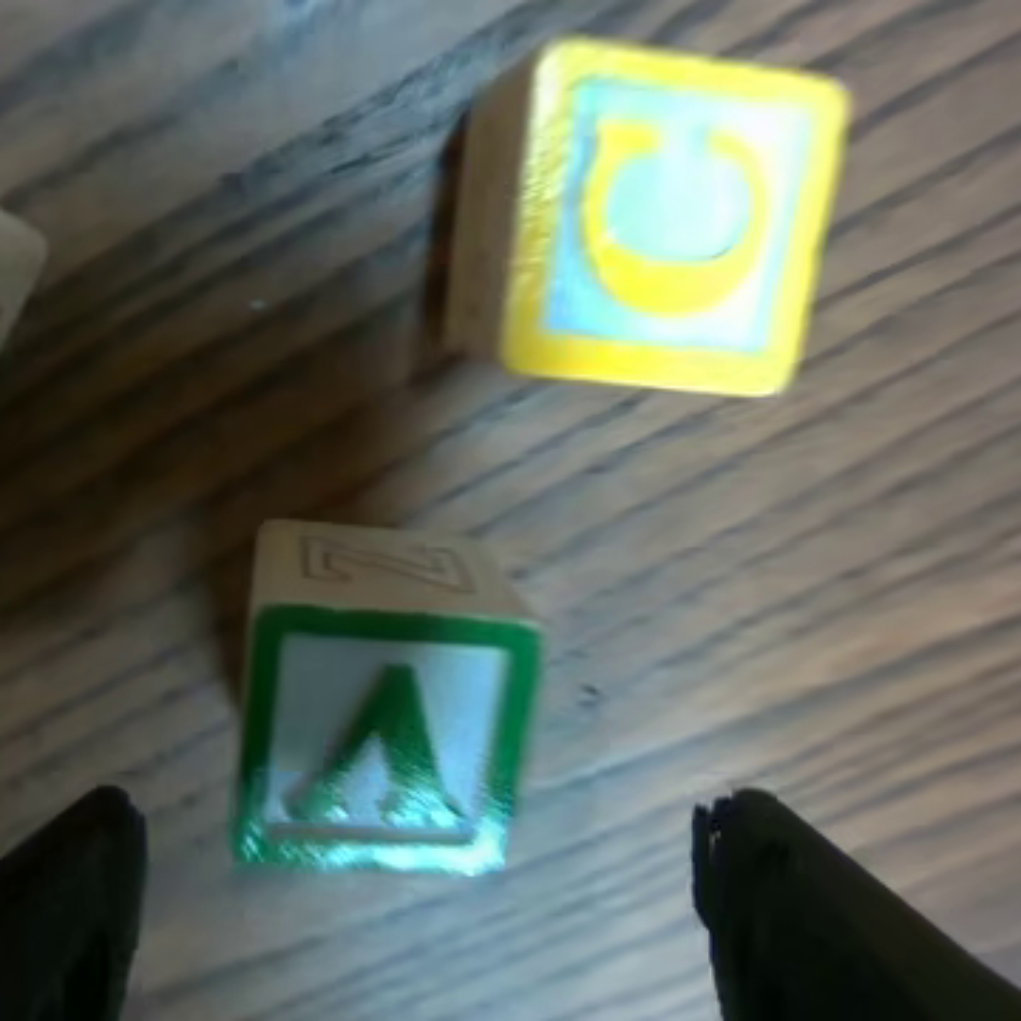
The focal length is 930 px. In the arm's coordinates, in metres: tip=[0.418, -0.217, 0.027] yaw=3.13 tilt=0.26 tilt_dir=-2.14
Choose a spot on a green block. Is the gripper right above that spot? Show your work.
Green block: pixel (381, 735)
Going straight down, the gripper lands at: (406, 828)
Offset right in the image ≈ -0.002 m
Offset up in the image ≈ 0.011 m
Image right, in the arm's axes = (cos(yaw), sin(yaw)) = (cos(3.13), sin(3.13)) = (-1.000, 0.012)
Image up, in the arm's axes = (-sin(yaw), cos(yaw)) = (-0.012, -1.000)
Move = offset right × image right + offset up × image up = -0.002 × (-1.000, 0.012) + 0.011 × (-0.012, -1.000) = (0.002, -0.011) m
New position = tip + move = (0.418, -0.217) + (0.002, -0.011) = (0.420, -0.228) m
Length of the move = √(0.002² + (-0.011)²) = 0.011 m
Lined up (within 0.02 m)? 0.011 < 0.02, so yes
